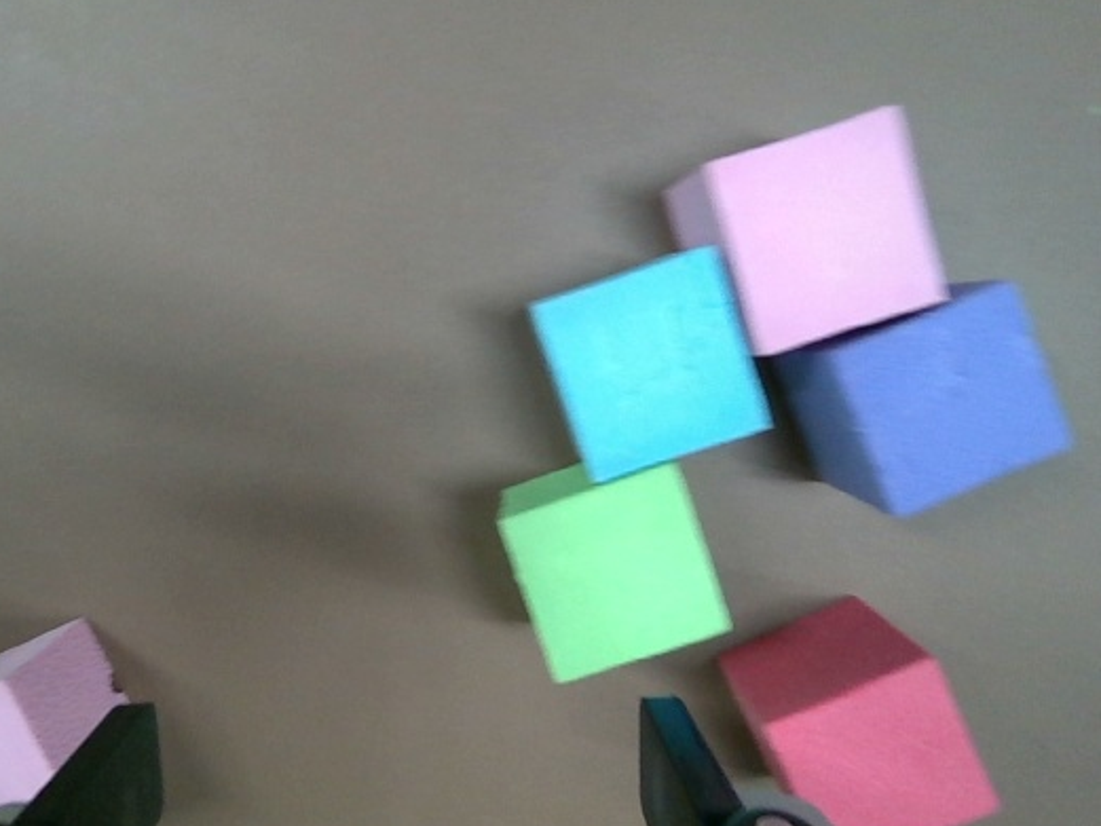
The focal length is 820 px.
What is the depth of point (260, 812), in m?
0.348
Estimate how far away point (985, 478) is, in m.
0.259
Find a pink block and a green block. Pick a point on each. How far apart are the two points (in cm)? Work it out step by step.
Pink block: at (852, 715), depth ≈ 27.0 cm
Green block: at (611, 562), depth ≈ 26.8 cm
Offset across the image ≈ 9.6 cm
Depth offset = 27.0 - 26.8 = 0.2 cm
Total distance = √(offset across the image² + depth offset²) = √(9.6² + 0.2²) = 9.6 cm
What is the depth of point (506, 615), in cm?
33.2
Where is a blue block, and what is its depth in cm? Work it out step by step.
Position in the image: (645, 345)
Opposite edges: (559, 394), (743, 333)
Size in pixels = √((743 - 559)² + (394 - 333)²) = 194 px
Real size ≈ 6.1 cm
Depth = focal length · real size / size in pixels = 820 · 6.1 / 194 = 25.8 cm
